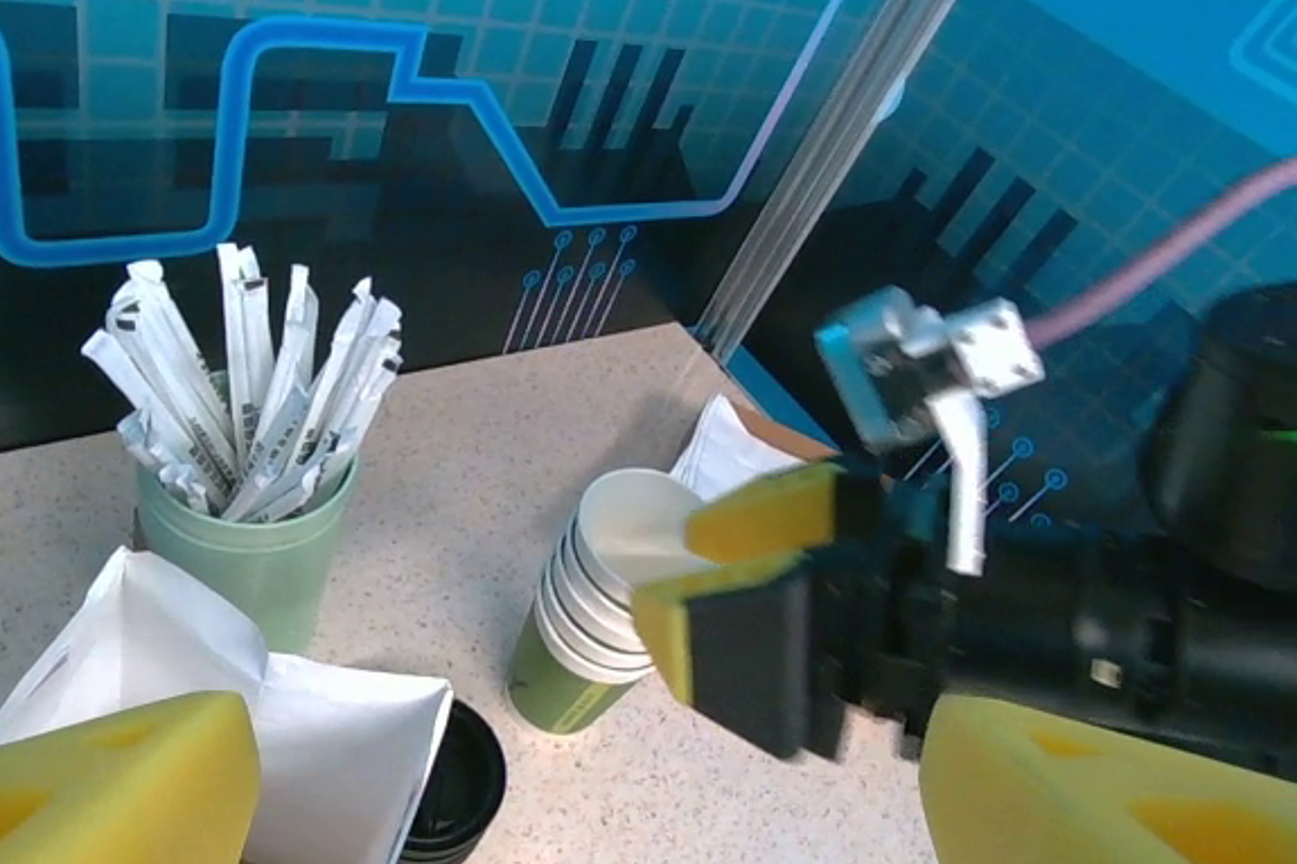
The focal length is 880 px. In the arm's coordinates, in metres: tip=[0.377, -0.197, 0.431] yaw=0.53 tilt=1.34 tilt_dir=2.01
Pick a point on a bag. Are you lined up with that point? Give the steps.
Bag: at (346, 736)
Spot straight below the gripper: below the picture
Error right in the picture ≈ -0.011 m
Error up in the picture ≈ 0.094 m
Picture right, in the arm's axes = (cos(yaw), sin(yaw)) = (cos(0.53), sin(0.53)) = (0.863, 0.506)
Picture up, in the arm's axes = (-sin(yaw), cos(yaw)) = (-0.506, 0.863)
Move = error right · picture right + error up · picture up = -0.011 · (0.863, 0.506) + 0.094 · (-0.506, 0.863) = (-0.057, 0.076) m
Target = tip + move = (0.377, -0.197) + (-0.057, 0.076) = (0.320, -0.121) m
Length of the move = √((-0.057)² + 0.076²) = 0.095 m
Lined up (within 0.02 m)? 0.095 ≥ 0.02, so no
